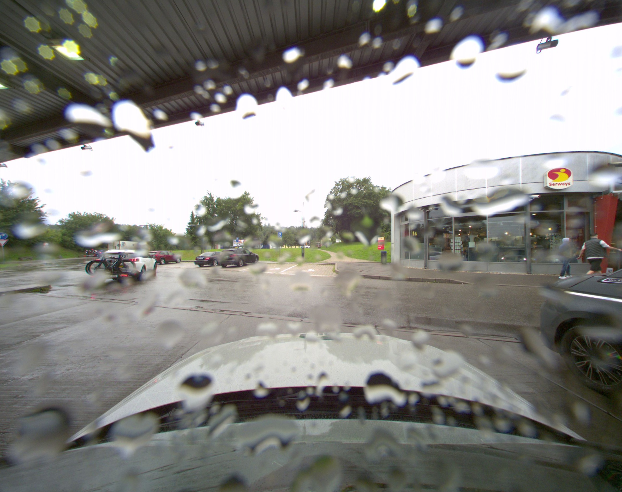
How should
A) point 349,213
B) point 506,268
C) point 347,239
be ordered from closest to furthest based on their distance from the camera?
point 506,268 < point 349,213 < point 347,239

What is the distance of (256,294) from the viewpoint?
768 cm

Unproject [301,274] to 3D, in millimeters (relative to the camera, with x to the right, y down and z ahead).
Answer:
(-816, 1718, 13512)

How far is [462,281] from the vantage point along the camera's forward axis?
9323mm

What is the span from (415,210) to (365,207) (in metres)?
26.8

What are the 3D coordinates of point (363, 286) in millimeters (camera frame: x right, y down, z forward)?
(1804, 1564, 8750)

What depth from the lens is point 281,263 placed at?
2210 centimetres

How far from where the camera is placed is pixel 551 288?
2884 mm

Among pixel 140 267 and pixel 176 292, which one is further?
pixel 140 267

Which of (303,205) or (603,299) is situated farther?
(303,205)

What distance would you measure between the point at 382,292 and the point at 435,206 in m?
8.52

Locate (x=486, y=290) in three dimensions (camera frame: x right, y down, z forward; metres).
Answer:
(5.77, 1.52, 7.87)

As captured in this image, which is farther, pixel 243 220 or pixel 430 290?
pixel 243 220

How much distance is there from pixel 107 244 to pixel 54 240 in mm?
14176

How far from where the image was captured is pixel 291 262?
73.7ft

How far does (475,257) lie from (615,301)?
11501 millimetres

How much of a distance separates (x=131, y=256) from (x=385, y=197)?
40.2m

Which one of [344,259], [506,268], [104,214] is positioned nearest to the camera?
[506,268]

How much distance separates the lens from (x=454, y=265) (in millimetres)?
12570

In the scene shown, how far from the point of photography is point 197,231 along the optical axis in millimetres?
48341

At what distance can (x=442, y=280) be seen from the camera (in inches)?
373

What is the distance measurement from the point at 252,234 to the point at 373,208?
30367 mm

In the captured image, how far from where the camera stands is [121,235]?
7847 cm
